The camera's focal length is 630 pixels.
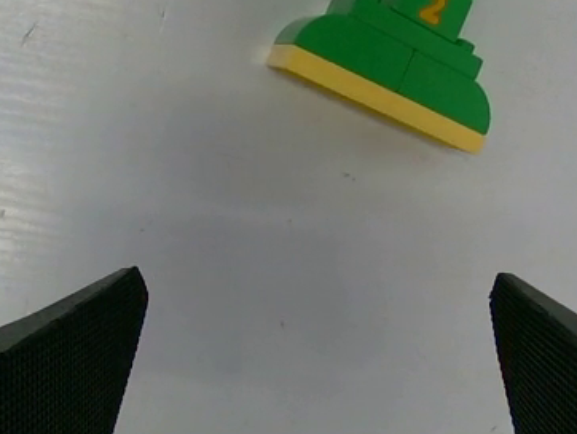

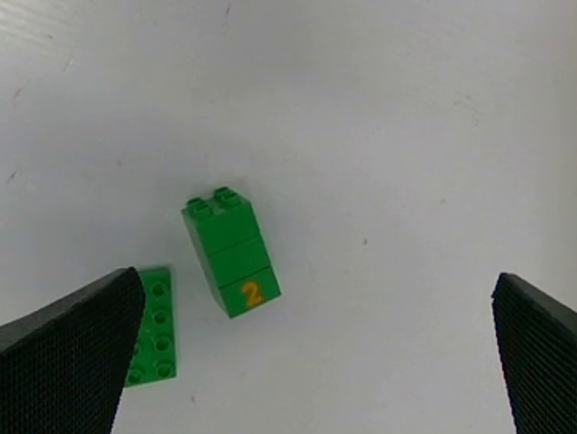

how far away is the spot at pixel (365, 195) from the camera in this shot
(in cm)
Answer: 39.0 centimeters
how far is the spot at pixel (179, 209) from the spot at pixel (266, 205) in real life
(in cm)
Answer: 5.1 centimeters
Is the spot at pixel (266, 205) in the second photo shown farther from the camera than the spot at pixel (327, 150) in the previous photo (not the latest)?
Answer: yes
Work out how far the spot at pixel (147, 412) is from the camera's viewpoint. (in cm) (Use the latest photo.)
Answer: 36.8 centimeters
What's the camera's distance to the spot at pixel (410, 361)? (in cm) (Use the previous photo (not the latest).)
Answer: 32.1 centimeters
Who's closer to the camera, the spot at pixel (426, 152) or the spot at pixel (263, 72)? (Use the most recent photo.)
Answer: the spot at pixel (263, 72)
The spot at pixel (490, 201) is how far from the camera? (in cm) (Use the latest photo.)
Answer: 43.1 centimeters
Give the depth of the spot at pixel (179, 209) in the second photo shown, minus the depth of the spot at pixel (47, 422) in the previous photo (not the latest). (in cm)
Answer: 24.2 centimeters
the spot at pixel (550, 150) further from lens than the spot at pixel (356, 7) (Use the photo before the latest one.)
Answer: yes
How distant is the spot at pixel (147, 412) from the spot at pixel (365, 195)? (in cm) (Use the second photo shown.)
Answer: 18.2 centimeters
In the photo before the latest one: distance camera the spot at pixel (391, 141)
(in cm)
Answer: 28.7 centimeters
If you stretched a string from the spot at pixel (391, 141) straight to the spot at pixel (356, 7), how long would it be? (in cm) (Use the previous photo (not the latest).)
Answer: 7.2 centimeters
